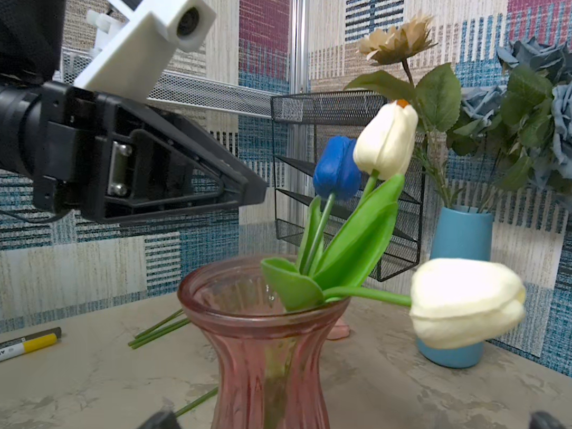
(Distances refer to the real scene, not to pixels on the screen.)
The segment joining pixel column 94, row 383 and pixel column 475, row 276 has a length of 51 cm.
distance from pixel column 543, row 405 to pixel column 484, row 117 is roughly 36 cm
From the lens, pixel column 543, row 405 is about 39 cm away.
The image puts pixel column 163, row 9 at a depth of 22 cm.
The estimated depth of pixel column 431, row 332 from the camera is 12 cm.
